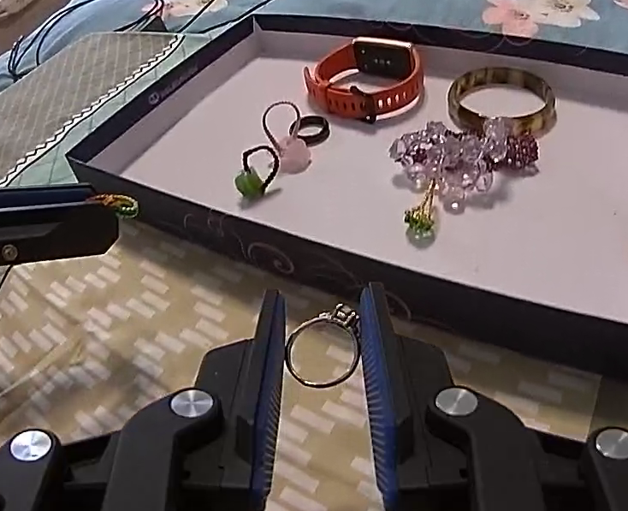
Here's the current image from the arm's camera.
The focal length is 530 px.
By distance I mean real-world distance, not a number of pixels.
spatial distance the point at (251, 163) to the point at (263, 155) ... 9 millimetres
closest to lens, the point at (251, 163) or the point at (81, 231) ... the point at (81, 231)
sensor-to-point at (301, 201) distance ... 255 millimetres
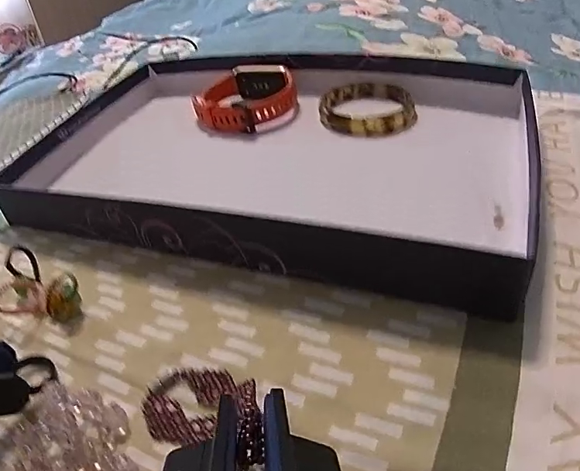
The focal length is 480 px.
spatial distance the point at (354, 113) to the point at (56, 355) ... 230 millimetres
closest to lens, the point at (473, 96) or the point at (56, 355) ... the point at (56, 355)
sensor-to-point at (296, 64) distance ... 335 millimetres
